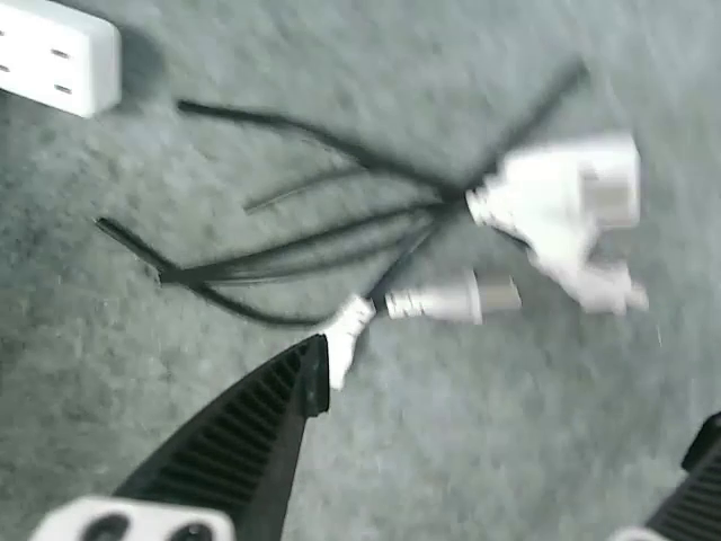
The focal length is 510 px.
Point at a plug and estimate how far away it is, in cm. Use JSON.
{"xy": [466, 298], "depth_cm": 21.7}
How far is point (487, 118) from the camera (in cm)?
20.3
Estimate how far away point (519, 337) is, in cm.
22.4
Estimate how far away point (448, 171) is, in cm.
20.6
